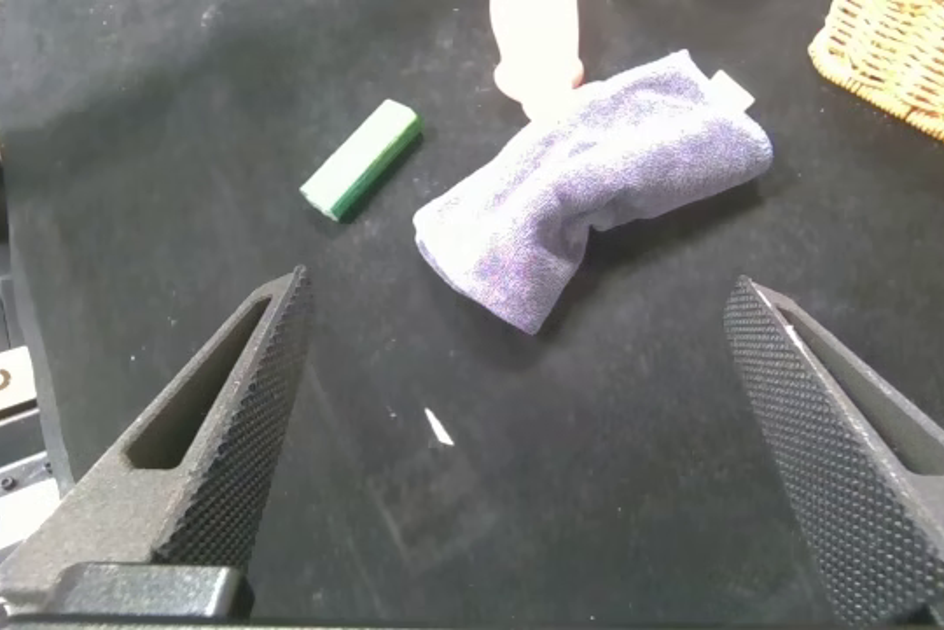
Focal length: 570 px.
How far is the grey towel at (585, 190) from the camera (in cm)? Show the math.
Actual size ≈ 16.3 cm
Edges: (452, 285), (718, 97)
Apparent size = √((718 - 452)² + (285 - 97)²) = 326 px
Depth = focal length · actual size / apparent size = 570 · 16.3 / 326 = 28.5 cm
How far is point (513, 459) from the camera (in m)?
0.259
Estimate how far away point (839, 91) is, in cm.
29.5
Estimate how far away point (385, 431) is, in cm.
28.1
